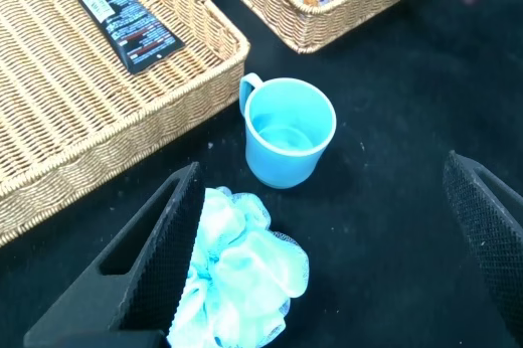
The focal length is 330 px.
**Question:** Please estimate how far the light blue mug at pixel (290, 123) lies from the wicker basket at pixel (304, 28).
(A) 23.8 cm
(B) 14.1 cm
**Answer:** B

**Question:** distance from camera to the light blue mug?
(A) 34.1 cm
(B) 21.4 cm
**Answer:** A

